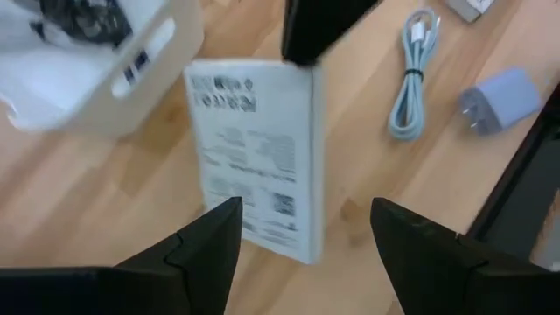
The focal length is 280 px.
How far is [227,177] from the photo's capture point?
0.565ft

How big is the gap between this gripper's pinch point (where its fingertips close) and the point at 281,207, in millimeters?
51

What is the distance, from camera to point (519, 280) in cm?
4.8

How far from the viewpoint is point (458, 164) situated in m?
0.238

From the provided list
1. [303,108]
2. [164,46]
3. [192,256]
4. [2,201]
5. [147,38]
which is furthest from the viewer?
[2,201]

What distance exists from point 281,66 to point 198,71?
0.051 metres

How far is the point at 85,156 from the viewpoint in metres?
0.219

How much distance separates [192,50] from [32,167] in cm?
15.2

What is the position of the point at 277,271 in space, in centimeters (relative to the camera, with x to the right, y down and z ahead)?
(-0.4, 8.7, 22.1)

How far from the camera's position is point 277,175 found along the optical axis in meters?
0.151

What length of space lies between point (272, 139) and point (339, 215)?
0.113 m

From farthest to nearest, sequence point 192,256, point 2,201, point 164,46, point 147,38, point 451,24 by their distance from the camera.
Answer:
point 451,24 > point 2,201 > point 164,46 > point 147,38 > point 192,256

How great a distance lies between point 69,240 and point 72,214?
0.019 metres

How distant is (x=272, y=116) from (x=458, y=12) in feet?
0.744

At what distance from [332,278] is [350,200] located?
0.063 meters

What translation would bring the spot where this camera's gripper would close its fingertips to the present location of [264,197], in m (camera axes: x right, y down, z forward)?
(-0.020, 0.002, 0.053)

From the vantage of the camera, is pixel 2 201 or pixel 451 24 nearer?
pixel 2 201

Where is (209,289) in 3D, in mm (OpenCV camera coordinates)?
(-18, 33, 71)

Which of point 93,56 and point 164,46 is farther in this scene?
point 93,56

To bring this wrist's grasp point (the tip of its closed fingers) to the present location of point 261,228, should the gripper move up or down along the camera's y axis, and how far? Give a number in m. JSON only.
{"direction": "down", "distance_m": 0.023}

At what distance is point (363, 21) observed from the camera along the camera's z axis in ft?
0.803

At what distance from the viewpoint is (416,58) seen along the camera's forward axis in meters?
0.233

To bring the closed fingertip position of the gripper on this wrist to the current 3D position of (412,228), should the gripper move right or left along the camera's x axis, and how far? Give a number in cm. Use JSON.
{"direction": "right", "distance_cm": 2.6}

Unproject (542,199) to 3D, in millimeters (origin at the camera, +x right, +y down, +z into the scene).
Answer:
(221, 34, 237)

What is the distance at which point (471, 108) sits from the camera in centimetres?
23.4

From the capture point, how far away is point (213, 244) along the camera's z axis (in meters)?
0.073

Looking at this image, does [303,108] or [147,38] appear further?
[147,38]
